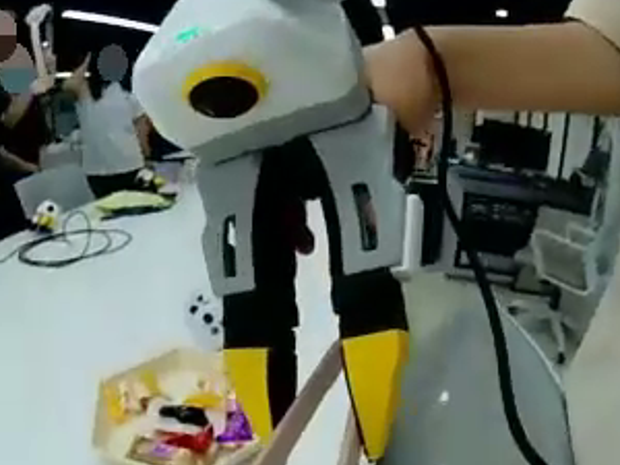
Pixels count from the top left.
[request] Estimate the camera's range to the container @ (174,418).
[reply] 39.6 centimeters.
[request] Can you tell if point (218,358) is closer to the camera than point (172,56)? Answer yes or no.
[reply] No.
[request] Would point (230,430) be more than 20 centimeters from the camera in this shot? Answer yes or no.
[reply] Yes.
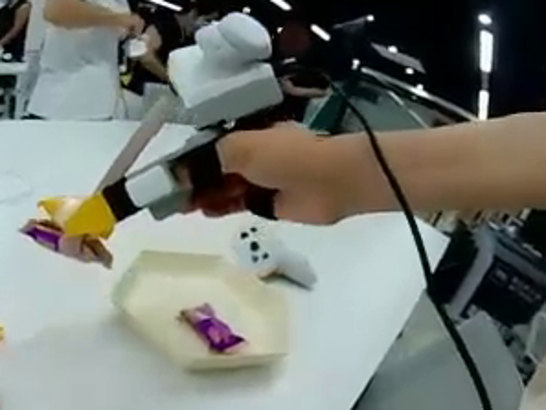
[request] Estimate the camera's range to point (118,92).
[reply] 136.0 centimeters.
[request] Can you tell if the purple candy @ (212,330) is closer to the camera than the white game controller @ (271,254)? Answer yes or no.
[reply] Yes.
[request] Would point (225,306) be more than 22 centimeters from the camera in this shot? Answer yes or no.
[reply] Yes.
